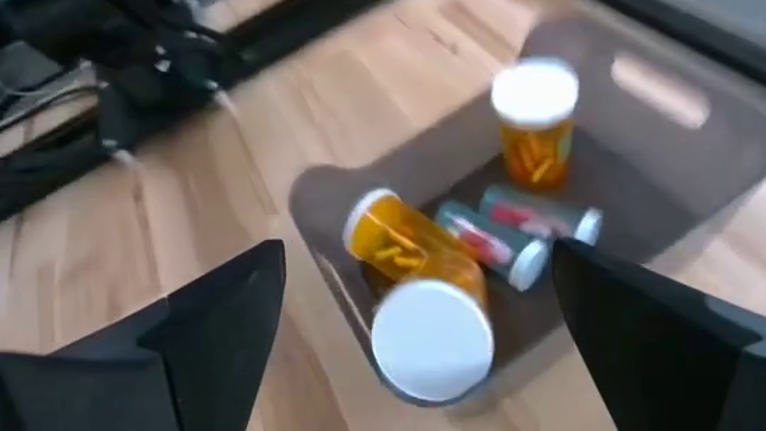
**Question:** how far away is the white cap near 432,333 from the camera in this shot
(a) 5.8 cm
(b) 16.4 cm
(c) 9.8 cm
**Answer:** b

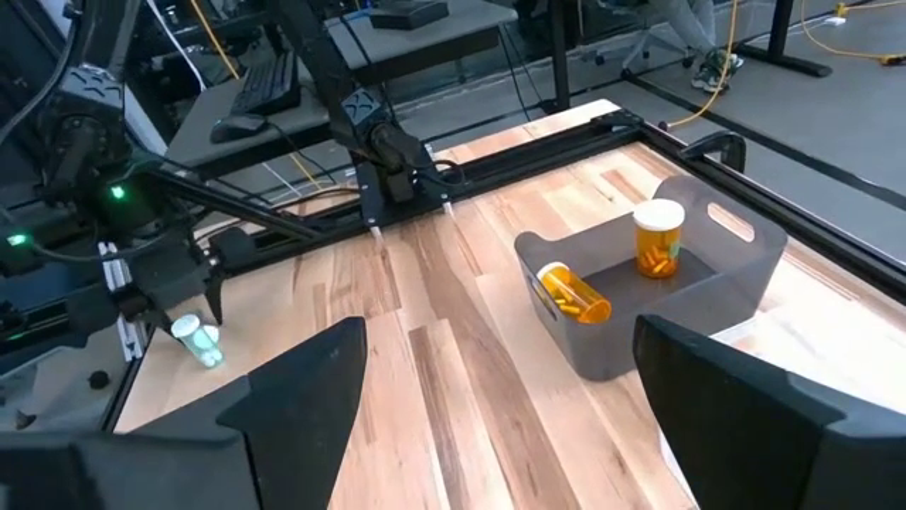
**Question:** how far away is the white cap near 658,214 from the camera in this shot
(a) 44.0 cm
(b) 82.4 cm
**Answer:** a

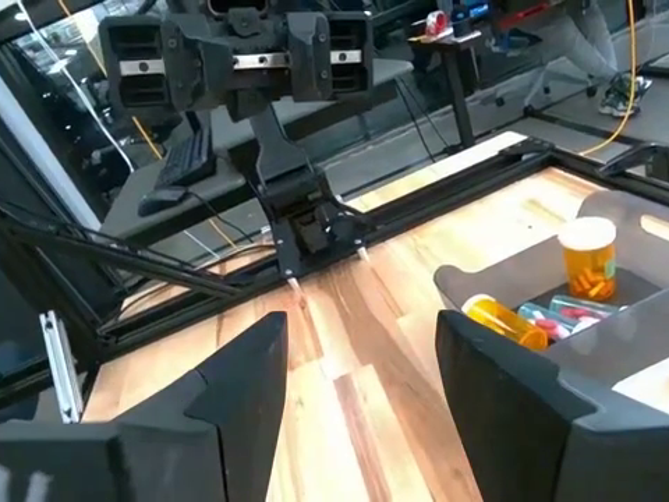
**Question:** how far away is the grey bin near 665,306 from the camera in this shot
(a) 150.0 cm
(b) 329.8 cm
(c) 68.2 cm
(d) 31.0 cm
**Answer:** d

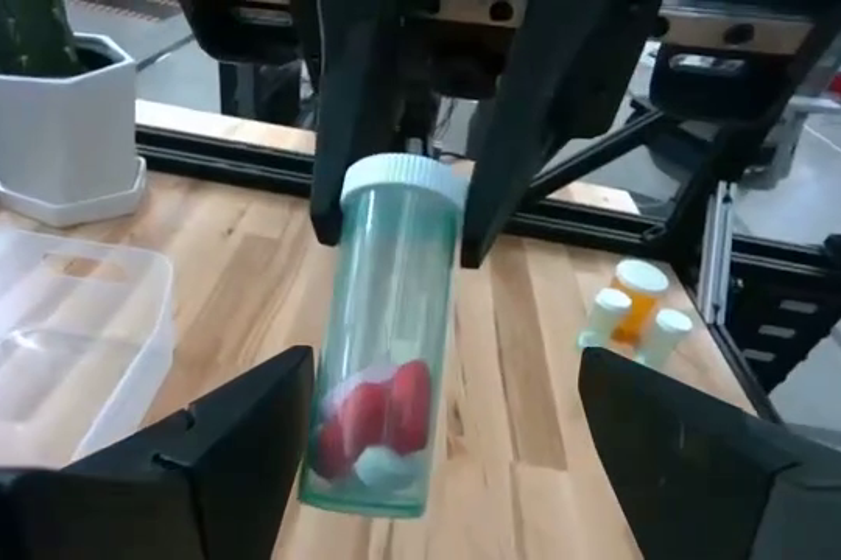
**Question:** how far away is the round white cap near 642,277 from the camera in this shot
(a) 94.0 cm
(b) 21.5 cm
(c) 45.0 cm
(d) 196.4 cm
**Answer:** c

